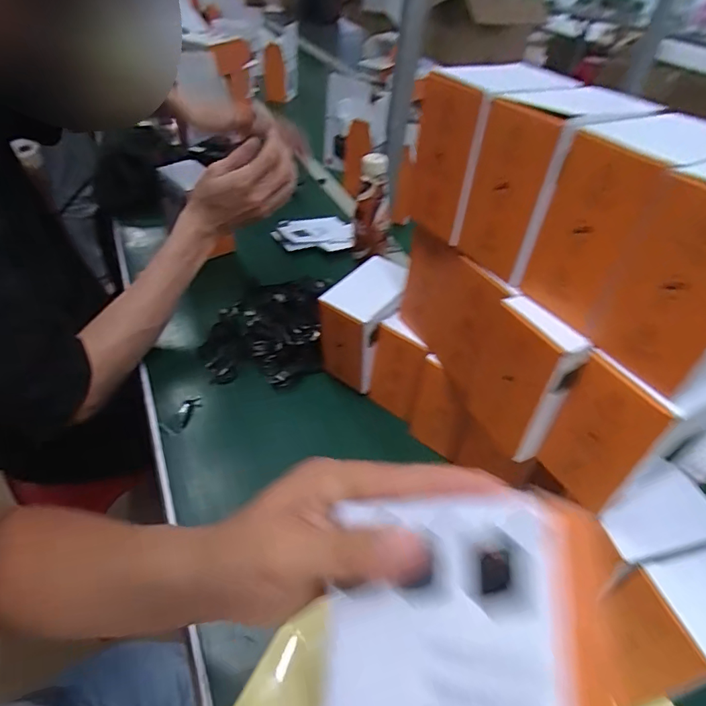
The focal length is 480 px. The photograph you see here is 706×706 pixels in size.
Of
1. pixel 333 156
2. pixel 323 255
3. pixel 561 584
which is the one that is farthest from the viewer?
pixel 333 156

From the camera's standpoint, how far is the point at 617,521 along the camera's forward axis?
1.111 feet

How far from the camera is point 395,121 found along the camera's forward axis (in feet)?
2.250

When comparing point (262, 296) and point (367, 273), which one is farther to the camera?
point (262, 296)

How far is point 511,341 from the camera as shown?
34.8 centimetres

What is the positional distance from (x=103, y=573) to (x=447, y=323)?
1.026ft

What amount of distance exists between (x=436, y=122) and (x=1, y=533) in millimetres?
405

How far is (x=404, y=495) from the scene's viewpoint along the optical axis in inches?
8.13

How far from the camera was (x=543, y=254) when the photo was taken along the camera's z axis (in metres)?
0.322

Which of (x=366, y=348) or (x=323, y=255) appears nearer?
(x=366, y=348)

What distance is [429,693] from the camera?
6.81 inches

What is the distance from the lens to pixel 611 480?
312 millimetres

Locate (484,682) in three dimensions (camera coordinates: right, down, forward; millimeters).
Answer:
(44, 112, 162)

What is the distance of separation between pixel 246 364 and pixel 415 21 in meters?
0.509

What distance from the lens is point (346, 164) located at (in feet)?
3.051

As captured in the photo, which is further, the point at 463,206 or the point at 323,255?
the point at 323,255

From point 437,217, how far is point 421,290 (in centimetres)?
7.7

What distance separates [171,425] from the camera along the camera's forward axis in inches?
19.51

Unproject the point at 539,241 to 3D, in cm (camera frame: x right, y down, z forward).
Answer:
(12.5, -7.5, 32.1)

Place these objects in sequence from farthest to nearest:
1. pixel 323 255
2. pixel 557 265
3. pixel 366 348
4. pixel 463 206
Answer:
1. pixel 323 255
2. pixel 366 348
3. pixel 463 206
4. pixel 557 265

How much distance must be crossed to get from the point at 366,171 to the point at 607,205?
1.411 feet

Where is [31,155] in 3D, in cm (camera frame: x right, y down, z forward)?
(-95.2, -58.6, 141.8)

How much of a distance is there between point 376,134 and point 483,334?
2.142 ft
